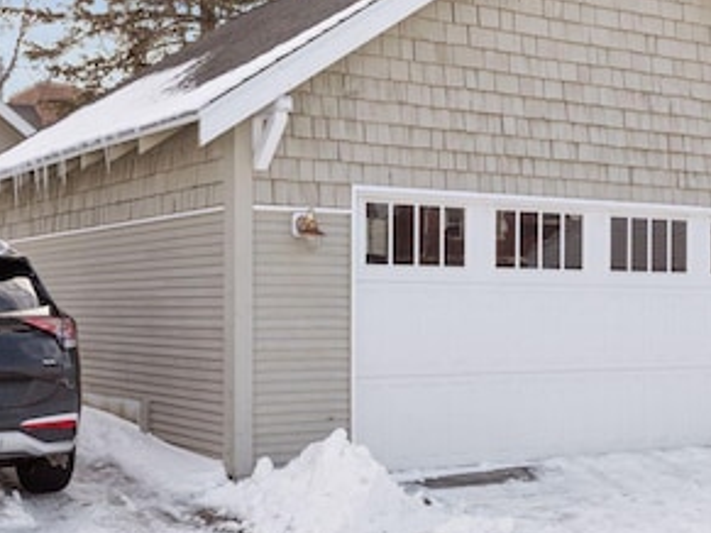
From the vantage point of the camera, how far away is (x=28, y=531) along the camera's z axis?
25.1 ft

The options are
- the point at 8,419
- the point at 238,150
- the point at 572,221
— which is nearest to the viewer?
the point at 8,419

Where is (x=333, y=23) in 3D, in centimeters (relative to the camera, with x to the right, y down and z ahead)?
(-16, -185, 931)

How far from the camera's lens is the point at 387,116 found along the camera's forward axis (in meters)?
9.84

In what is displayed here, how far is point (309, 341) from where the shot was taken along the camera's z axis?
9486mm

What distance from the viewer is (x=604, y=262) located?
1102cm

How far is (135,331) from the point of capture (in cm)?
1106

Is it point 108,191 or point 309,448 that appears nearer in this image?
point 309,448

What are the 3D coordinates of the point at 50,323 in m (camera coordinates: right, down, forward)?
(-1.93, 0.36, 7.87)

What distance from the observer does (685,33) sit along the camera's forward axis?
37.4 ft

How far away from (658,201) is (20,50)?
25.7 meters

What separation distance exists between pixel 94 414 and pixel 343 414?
2936 mm

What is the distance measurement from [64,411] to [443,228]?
3.72 m

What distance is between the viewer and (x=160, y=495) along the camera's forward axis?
350 inches

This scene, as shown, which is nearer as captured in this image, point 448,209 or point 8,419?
point 8,419

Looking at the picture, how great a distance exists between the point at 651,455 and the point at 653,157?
273cm

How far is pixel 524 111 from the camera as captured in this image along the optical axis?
1053 centimetres

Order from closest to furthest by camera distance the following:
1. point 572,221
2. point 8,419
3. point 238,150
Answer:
point 8,419, point 238,150, point 572,221

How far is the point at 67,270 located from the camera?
1266cm

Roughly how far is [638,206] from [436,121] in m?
2.30

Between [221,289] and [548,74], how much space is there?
11.6 ft

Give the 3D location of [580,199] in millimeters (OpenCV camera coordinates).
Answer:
(1992, -596, 10769)

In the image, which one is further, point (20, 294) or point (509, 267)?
point (509, 267)
